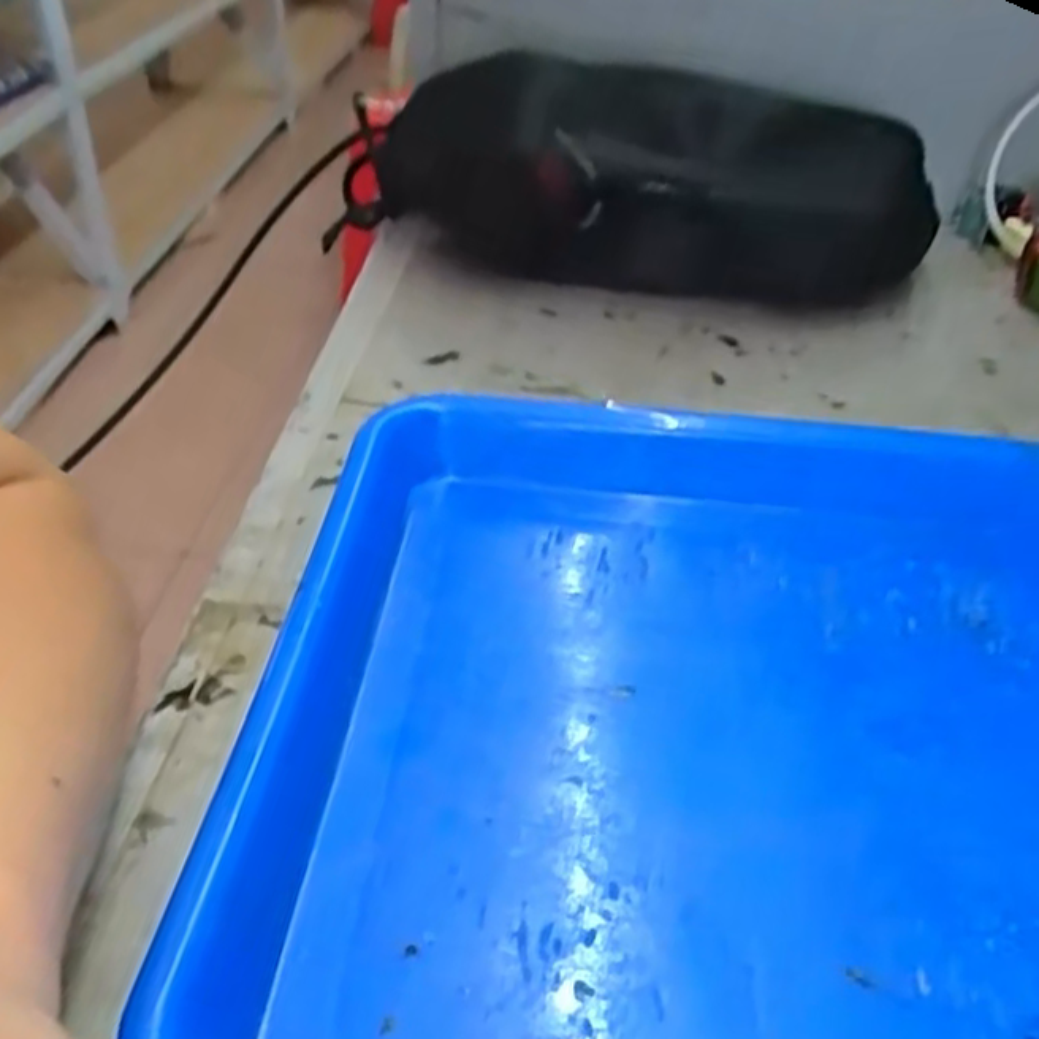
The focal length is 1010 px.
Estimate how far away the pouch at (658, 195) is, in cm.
50.7
